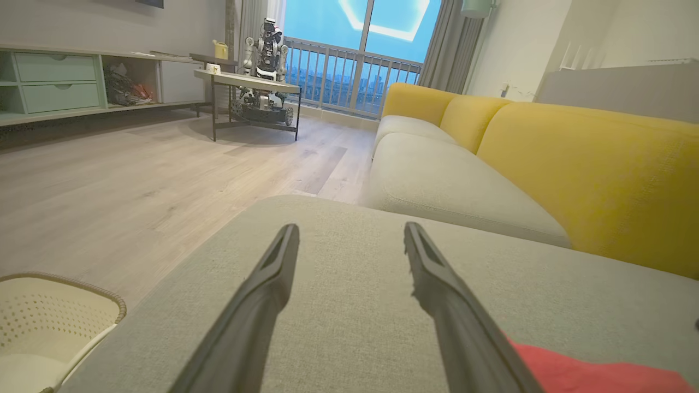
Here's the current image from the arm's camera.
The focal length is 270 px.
[INFO] camera depth of pixel (189, 154): 5.4 feet.
[INFO] pixel (291, 86) camera distance: 7.0 feet.
[INFO] pixel (422, 286) or pixel (523, 94) farther away: Pixel (523, 94).
[INFO] pixel (646, 290) camera distance: 1.3 feet.
[INFO] nearest pick (pixel (160, 129), pixel (303, 96)): Pixel (160, 129).
[INFO] true distance pixel (160, 129) to pixel (303, 96): 8.0 feet.
